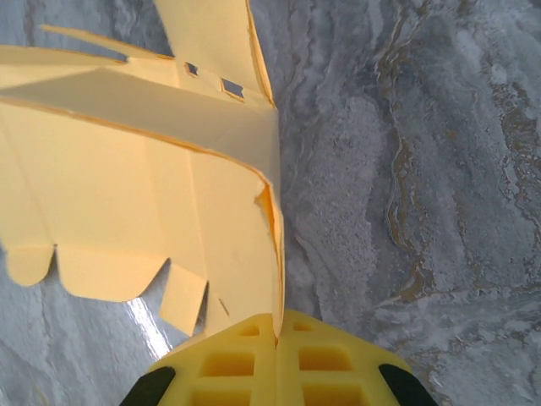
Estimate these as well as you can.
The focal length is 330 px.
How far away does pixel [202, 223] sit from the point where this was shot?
That's 218 mm.

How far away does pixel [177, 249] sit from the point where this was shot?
That's 243 mm.

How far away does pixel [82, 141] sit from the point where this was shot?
That's 221 mm.

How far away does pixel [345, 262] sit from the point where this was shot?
That's 252 mm.

